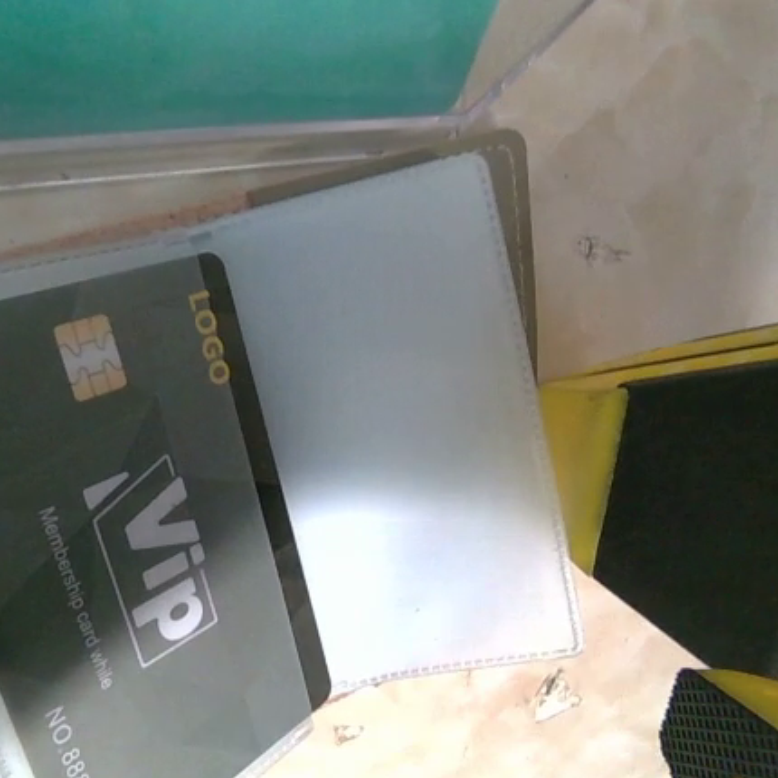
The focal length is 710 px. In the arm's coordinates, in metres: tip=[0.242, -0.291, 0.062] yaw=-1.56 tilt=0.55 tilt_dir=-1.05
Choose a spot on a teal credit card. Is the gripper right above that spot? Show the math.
Teal credit card: pixel (183, 55)
Spot straight below the gripper: (224, 602)
Gap right in the picture ≈ -0.007 m
Gap up in the picture ≈ 0.085 m
Picture right, in the arm's axes = (cos(yaw), sin(yaw)) = (cos(-1.56), sin(-1.56)) = (0.011, -1.000)
Picture up, in the arm's axes = (-sin(yaw), cos(yaw)) = (1.000, 0.011)
Move = gap right · picture right + gap up · picture up = -0.007 · (0.011, -1.000) + 0.085 · (1.000, 0.011) = (0.085, 0.008) m
Target = tip + move = (0.242, -0.291) + (0.085, 0.008) = (0.327, -0.283) m
Distance to move = √(0.085² + 0.008²) = 0.085 m
Lined up (within 0.02 m)? 0.085 ≥ 0.02, so no
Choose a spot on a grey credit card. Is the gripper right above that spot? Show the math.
Grey credit card: pixel (111, 599)
Spot straight below the gripper: (224, 602)
Gap right in the picture ≈ -0.020 m
Gap up in the picture ≈ 0.006 m
Picture right, in the arm's axes = (cos(yaw), sin(yaw)) = (cos(-1.56), sin(-1.56)) = (0.011, -1.000)
Picture up, in the arm's axes = (-sin(yaw), cos(yaw)) = (1.000, 0.011)
Move = gap right · picture right + gap up · picture up = -0.020 · (0.011, -1.000) + 0.006 · (1.000, 0.011) = (0.006, 0.020) m
Target = tip + move = (0.242, -0.291) + (0.006, 0.020) = (0.248, -0.271) m
Distance to move = √(0.006² + 0.020²) = 0.021 m
Lined up (within 0.02 m)? 0.021 ≥ 0.02, so no
